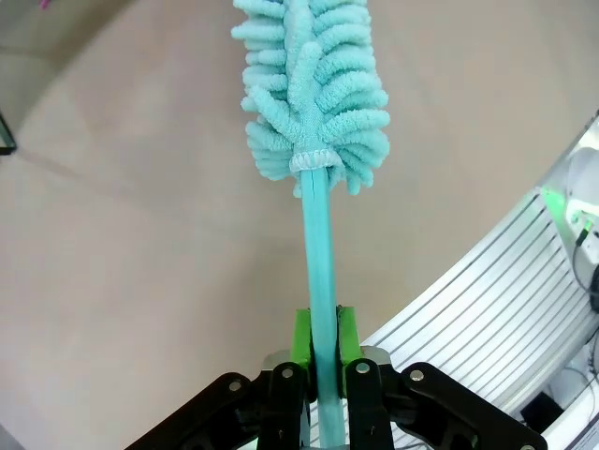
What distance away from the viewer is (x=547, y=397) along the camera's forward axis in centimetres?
55.6

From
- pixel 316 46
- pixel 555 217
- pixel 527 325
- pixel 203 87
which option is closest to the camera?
pixel 316 46

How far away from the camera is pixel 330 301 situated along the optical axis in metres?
0.120

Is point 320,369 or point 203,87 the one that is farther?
point 203,87

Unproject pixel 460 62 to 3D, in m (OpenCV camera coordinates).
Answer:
(0.158, -0.168, 0.286)

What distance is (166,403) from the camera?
1.070 ft

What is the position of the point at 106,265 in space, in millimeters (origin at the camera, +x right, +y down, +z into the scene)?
(-192, 34, 293)

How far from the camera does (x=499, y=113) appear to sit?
0.980ft

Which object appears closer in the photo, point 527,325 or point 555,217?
point 555,217

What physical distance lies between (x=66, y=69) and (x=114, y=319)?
25.9cm

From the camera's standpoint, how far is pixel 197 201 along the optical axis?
0.953ft

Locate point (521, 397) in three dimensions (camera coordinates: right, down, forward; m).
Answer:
(0.463, 0.353, 0.553)

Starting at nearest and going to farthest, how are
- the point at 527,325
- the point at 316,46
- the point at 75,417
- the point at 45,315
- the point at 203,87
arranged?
the point at 316,46
the point at 203,87
the point at 45,315
the point at 75,417
the point at 527,325

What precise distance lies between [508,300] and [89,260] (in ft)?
2.004

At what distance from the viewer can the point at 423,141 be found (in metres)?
0.298

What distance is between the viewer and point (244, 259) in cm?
30.4

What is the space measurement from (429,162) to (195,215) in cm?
22.1

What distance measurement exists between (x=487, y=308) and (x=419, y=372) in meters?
0.493

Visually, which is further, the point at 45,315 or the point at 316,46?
the point at 45,315

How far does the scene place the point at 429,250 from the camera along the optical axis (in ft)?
1.041

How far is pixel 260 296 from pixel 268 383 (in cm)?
20.9

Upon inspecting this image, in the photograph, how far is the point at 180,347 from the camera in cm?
31.5

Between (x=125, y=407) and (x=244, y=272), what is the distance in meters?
0.230
